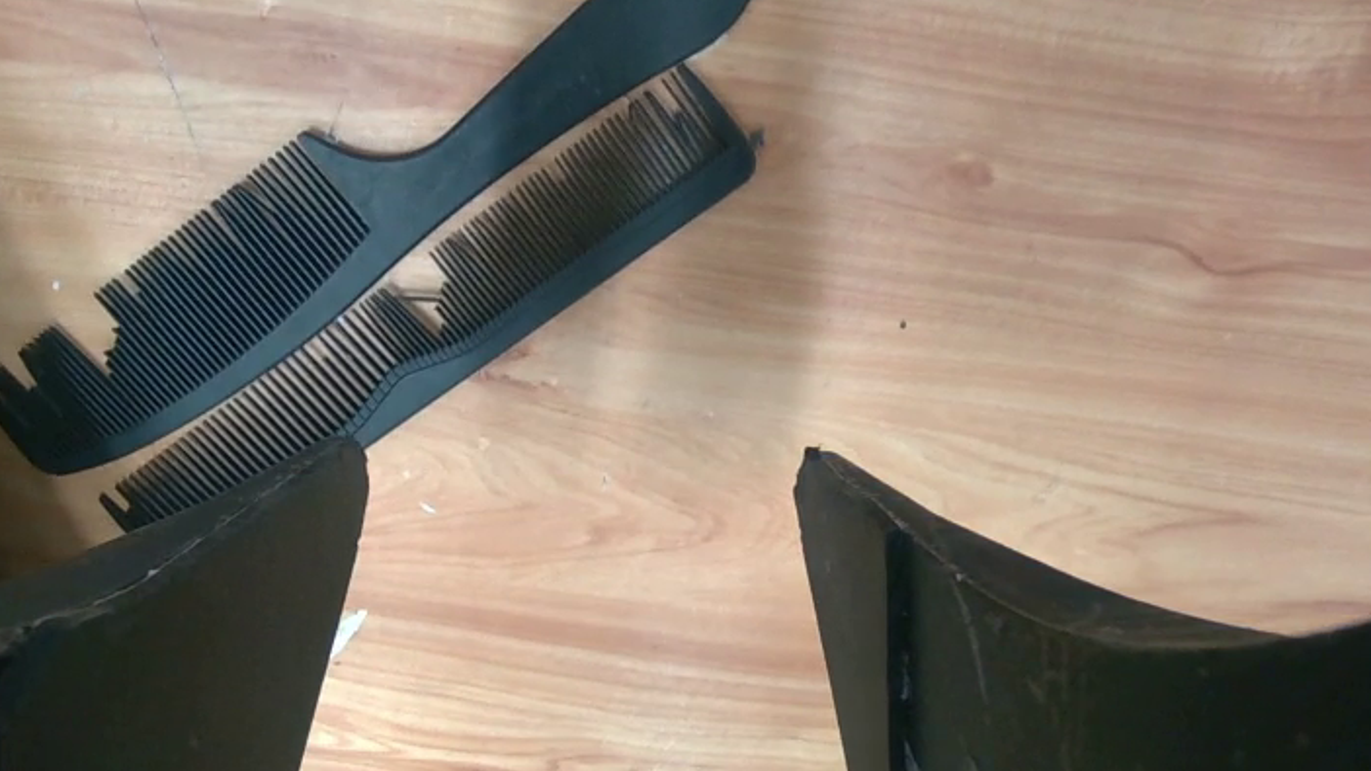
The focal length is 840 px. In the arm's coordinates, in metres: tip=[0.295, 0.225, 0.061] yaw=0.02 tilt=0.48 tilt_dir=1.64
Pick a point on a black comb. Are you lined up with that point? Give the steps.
Black comb: pixel (243, 285)
Spot straight below the gripper: (592, 358)
Error right in the image ≈ -0.079 m
Error up in the image ≈ 0.017 m
Image right, in the arm's axes = (cos(yaw), sin(yaw)) = (cos(0.02), sin(0.02)) = (1.000, 0.020)
Image up, in the arm's axes = (-sin(yaw), cos(yaw)) = (-0.020, 1.000)
Move = error right × image right + error up × image up = -0.079 × (1.000, 0.020) + 0.017 × (-0.020, 1.000) = (-0.079, 0.015) m
Goal = tip + move = (0.295, 0.225) + (-0.079, 0.015) = (0.216, 0.240) m
Distance to move = √((-0.079)² + 0.015²) = 0.080 m
Lined up (within 0.02 m)? 0.080 ≥ 0.02, so no
